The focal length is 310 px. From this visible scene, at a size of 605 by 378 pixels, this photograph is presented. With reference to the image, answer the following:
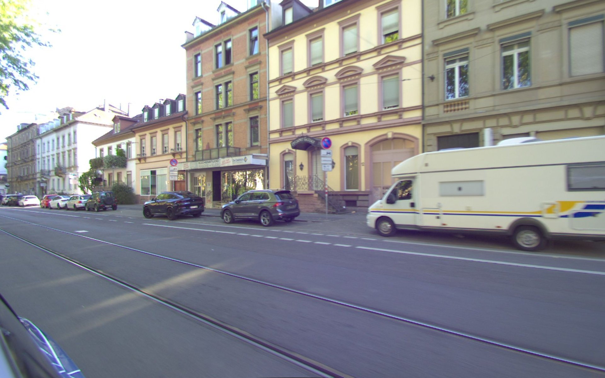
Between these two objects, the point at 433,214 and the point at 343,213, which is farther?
the point at 343,213

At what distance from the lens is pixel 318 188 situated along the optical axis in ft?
66.3

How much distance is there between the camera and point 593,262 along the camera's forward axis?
22.4 ft

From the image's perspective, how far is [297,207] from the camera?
1478cm

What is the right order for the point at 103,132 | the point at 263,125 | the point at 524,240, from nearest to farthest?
the point at 524,240 < the point at 263,125 < the point at 103,132

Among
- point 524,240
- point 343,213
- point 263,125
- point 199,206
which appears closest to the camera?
point 524,240

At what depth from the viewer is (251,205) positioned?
14.9 m

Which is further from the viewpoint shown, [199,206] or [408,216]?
[199,206]

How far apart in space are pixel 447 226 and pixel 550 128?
24.8 ft

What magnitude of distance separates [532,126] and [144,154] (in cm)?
3435

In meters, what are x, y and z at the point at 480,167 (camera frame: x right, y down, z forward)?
(5.09, -0.54, 8.74)

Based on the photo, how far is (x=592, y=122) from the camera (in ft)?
39.2

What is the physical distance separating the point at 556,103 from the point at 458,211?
750 cm

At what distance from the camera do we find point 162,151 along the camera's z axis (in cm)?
3208

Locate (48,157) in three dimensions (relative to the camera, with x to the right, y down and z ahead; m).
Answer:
(-44.83, -5.34, 56.54)

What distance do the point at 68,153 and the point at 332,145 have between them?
51.9 m

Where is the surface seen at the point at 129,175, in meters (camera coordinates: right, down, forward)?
(-19.86, -1.42, 37.01)

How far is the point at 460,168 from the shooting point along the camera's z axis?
9038 mm

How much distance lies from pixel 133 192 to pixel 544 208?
37610 millimetres

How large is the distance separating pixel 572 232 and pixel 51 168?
70303 mm

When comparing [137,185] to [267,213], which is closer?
[267,213]

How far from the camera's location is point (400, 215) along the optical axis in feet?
34.1

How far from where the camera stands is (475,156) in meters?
8.78
